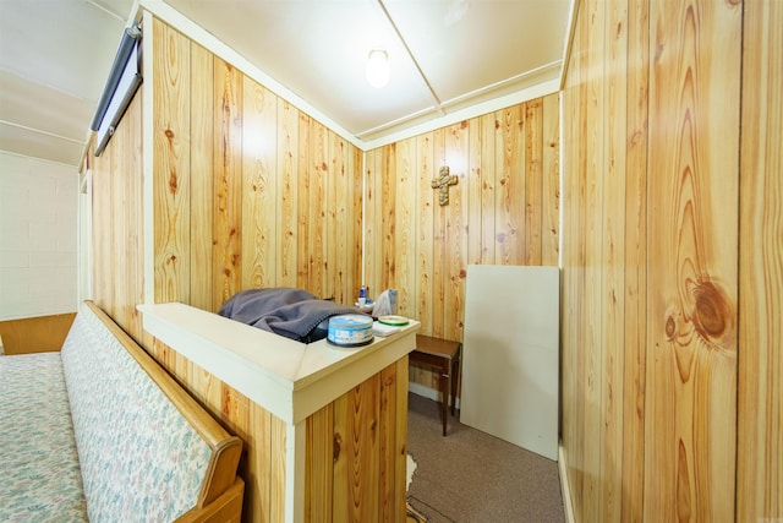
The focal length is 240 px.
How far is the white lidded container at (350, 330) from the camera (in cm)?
64.8
